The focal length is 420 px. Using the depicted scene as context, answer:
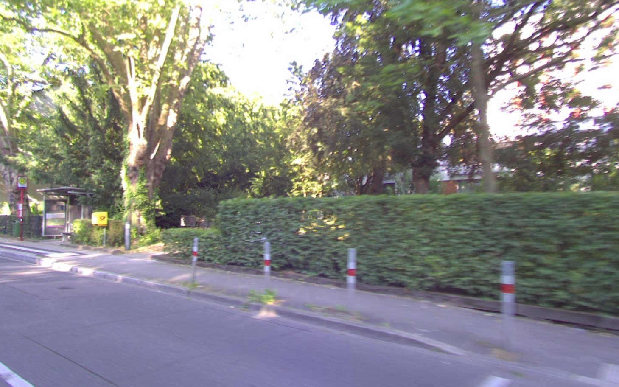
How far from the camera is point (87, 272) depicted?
10.7 metres

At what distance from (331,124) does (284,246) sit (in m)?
10.3

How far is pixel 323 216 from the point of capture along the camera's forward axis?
869 centimetres

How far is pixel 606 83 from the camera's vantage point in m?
9.35

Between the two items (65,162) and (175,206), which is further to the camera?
(175,206)

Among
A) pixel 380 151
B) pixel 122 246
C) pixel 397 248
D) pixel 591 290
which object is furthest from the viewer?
pixel 380 151

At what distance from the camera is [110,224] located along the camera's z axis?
15082 millimetres

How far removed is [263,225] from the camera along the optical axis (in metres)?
9.54

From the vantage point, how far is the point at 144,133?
15599mm

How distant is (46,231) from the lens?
19053mm

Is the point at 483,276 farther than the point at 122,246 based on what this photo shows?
No

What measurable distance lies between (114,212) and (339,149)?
982 cm

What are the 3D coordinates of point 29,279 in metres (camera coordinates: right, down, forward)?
(-6.51, 1.93, 9.40)

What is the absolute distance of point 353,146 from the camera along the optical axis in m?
20.0

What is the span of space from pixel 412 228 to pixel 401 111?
1001cm

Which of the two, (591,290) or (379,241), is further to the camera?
(379,241)

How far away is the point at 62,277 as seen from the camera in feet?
32.5

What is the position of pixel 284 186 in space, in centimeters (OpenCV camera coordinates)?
(-192, -46, 3156)

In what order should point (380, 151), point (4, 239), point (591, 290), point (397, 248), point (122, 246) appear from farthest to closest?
1. point (4, 239)
2. point (380, 151)
3. point (122, 246)
4. point (397, 248)
5. point (591, 290)

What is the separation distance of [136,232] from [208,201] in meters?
9.10

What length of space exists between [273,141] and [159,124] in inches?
514

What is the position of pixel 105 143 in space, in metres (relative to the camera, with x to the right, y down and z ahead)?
(-8.37, -1.99, 16.92)

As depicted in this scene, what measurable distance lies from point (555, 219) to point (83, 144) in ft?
59.9
